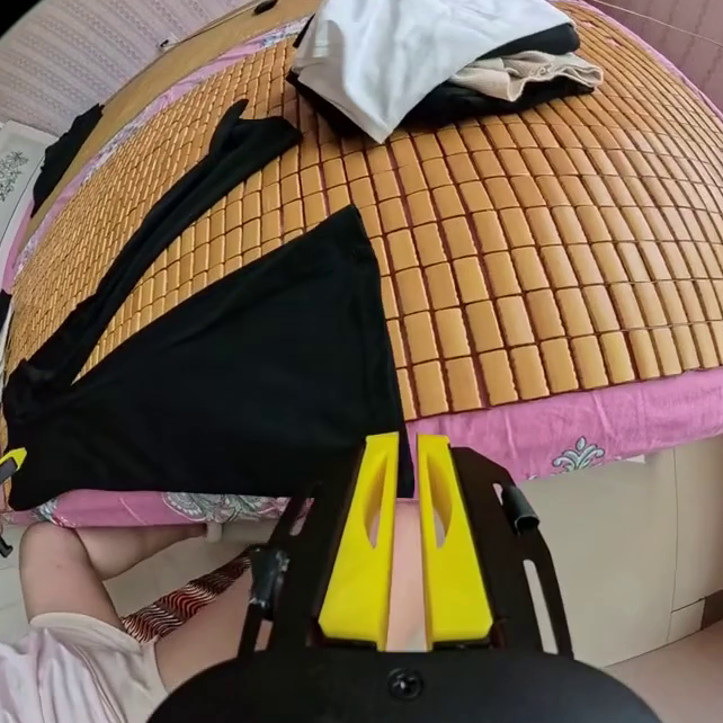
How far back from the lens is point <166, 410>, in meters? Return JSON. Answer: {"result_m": 0.290}
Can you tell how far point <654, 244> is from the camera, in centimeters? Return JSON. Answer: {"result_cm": 18.7}
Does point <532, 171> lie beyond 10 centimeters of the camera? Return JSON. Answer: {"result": true}
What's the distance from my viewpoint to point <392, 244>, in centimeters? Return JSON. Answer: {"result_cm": 25.3}
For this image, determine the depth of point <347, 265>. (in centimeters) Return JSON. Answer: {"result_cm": 26.2}
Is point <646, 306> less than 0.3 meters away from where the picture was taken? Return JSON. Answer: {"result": true}
